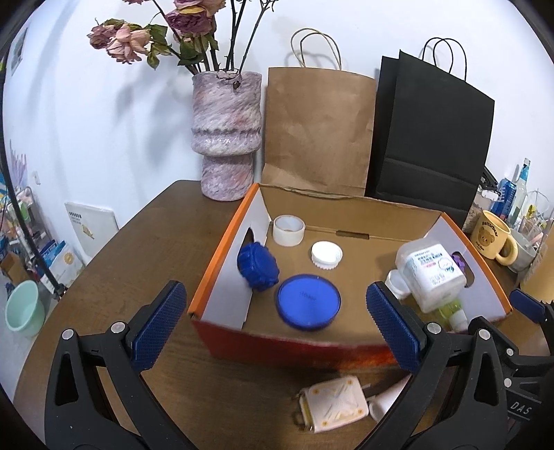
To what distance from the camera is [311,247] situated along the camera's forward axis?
298 millimetres

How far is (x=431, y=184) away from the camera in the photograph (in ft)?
1.037

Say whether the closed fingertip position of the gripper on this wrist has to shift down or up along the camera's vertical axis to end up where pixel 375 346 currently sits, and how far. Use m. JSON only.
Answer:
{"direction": "down", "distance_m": 0.048}

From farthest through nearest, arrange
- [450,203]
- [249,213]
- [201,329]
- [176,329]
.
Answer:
[450,203], [249,213], [176,329], [201,329]

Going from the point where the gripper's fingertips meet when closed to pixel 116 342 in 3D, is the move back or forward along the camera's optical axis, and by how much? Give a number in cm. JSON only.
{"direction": "back", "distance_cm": 8.1}

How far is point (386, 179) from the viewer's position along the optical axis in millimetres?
329

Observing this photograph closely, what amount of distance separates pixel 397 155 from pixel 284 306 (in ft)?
0.970

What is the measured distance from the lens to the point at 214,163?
0.358 meters

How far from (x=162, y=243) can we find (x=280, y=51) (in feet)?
1.344

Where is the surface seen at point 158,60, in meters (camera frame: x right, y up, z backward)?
(-0.184, 0.251, -0.227)

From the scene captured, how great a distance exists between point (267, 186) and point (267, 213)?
0.043 meters

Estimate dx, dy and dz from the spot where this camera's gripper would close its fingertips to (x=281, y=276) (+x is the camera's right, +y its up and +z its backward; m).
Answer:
(0.008, -0.032, -0.117)

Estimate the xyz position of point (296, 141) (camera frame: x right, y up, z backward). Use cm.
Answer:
(3.9, 14.2, -36.7)

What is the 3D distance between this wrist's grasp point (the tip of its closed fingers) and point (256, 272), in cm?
7.7

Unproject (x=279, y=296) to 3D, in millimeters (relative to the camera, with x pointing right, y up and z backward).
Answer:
(4, -78, -206)

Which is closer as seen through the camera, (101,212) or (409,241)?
(409,241)

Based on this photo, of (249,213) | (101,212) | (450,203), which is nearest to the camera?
(249,213)

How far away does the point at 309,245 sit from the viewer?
30.1 cm

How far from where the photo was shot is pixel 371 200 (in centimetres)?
29.5

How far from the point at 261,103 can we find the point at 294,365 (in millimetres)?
417

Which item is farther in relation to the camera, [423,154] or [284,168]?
[284,168]

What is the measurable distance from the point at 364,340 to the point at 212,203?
33.3cm

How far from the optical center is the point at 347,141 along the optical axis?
1.130 feet

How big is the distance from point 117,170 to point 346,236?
652mm

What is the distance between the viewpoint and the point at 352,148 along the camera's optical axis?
0.348m

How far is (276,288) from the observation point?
0.230m

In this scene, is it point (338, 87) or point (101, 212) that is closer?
point (338, 87)
